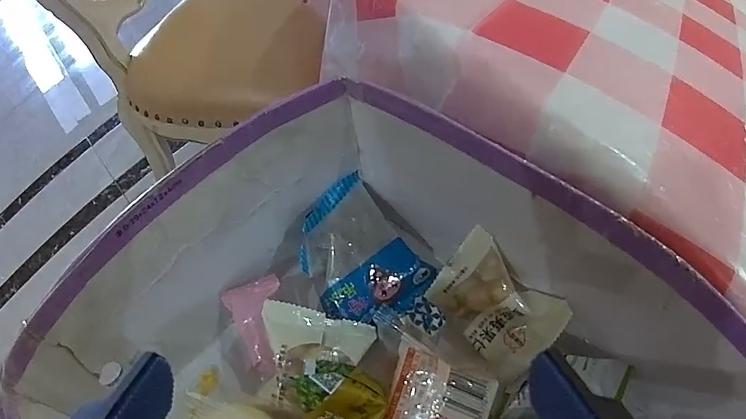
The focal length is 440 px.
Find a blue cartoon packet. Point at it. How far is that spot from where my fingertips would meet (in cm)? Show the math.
Where the fingertips would meet: at (351, 347), depth ≈ 13.1 cm
Blue cartoon packet: at (371, 271), depth ≈ 25.3 cm
Ahead = object depth − fingertip depth = 25.3 − 13.1 = 12.2 cm
Right of the fingertips ≈ 1.1 cm
Down from the fingertips ≈ -1.3 cm
Straight-line distance = √(ahead² + right² + down²) = √(12.2² + 1.1² + (-1.3)²) = 12.3 cm
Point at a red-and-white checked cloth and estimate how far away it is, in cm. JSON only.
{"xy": [657, 58], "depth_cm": 20.1}
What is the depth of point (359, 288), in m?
0.250
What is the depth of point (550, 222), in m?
0.189
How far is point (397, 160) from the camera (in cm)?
24.4
